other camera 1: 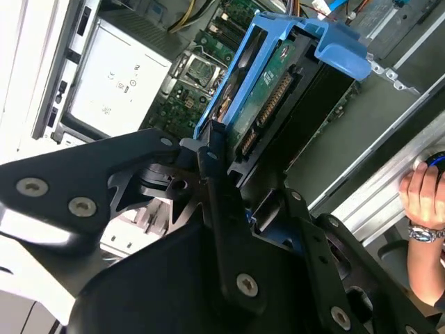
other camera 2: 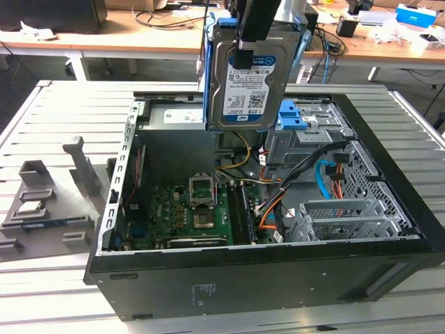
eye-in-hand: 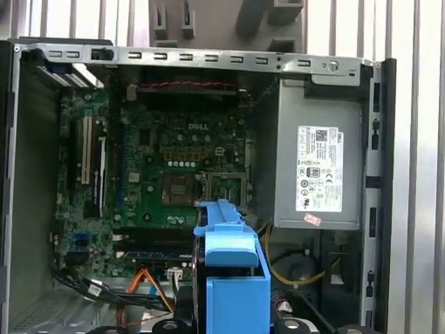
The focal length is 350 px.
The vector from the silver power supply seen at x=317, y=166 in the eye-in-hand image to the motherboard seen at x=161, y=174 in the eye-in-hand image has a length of 8.2 inches.
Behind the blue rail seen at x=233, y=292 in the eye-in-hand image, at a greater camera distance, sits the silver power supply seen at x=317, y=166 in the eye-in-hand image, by 8.1 inches.
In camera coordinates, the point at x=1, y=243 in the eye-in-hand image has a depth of 11.1 inches.
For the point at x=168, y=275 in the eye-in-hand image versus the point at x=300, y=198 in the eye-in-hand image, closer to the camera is the point at x=300, y=198 in the eye-in-hand image.
